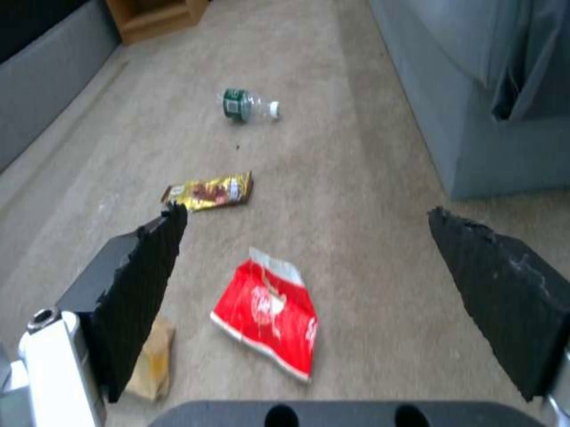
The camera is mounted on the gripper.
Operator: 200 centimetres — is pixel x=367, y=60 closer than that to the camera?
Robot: Yes
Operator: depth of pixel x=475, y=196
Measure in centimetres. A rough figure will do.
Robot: 47 centimetres
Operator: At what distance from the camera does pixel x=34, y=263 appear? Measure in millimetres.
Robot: 637 millimetres
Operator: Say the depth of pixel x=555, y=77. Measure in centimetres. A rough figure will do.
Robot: 30 centimetres
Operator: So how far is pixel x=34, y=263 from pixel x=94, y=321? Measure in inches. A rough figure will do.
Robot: 30 inches
